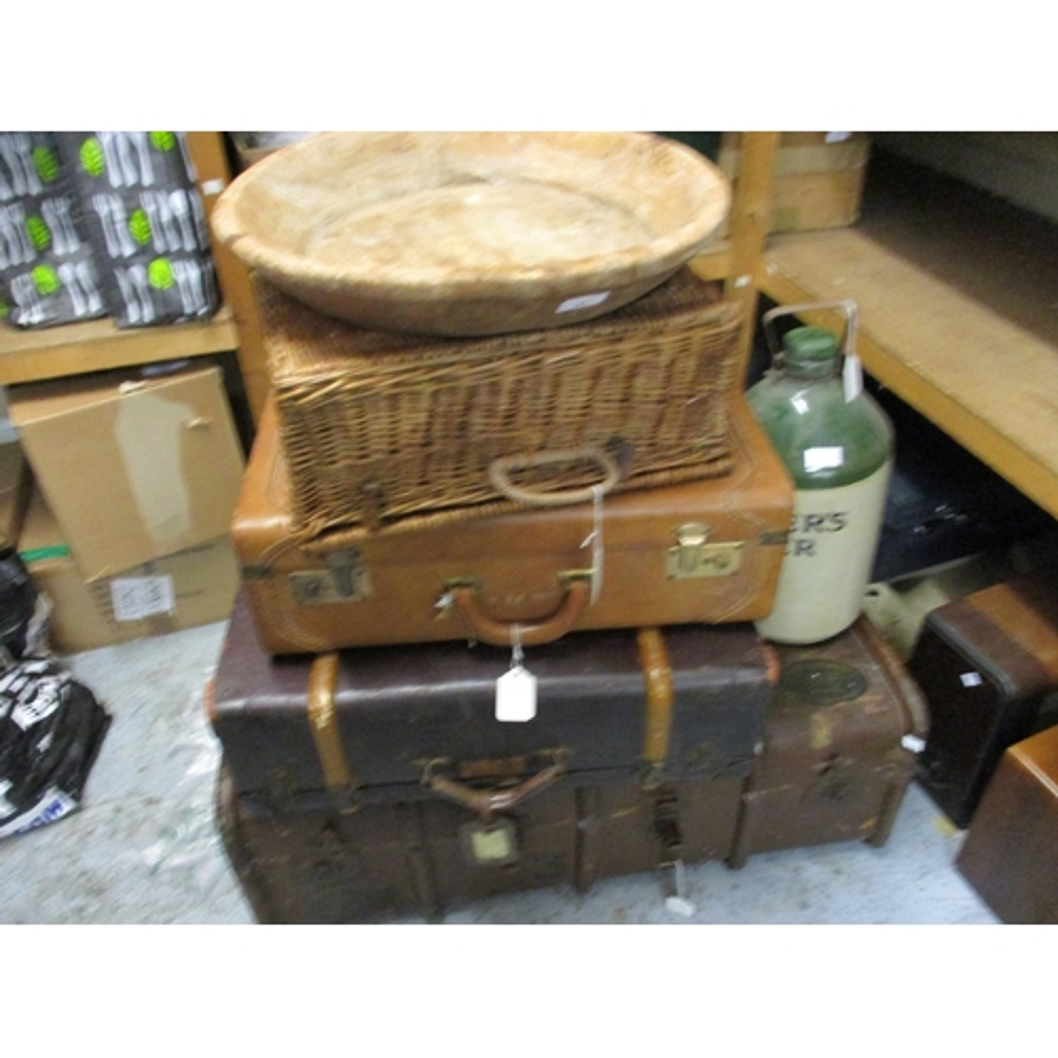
Where along the depth axis is the tan leather suitcase at column 517, row 561, counting from the camera?
About 1.33 meters.

how big is the tan leather suitcase at column 517, row 561 lengthwise
close to 0.59 meters

Guess the length of the dark suitcase at column 477, row 779.
around 0.64 meters

How long is the circular wooden bowl at column 470, row 225 at its longest point?
About 0.55 meters.

Please estimate the real-world length of the wicker basket at column 498, row 409, taking its longest visible dimension.
around 0.46 meters

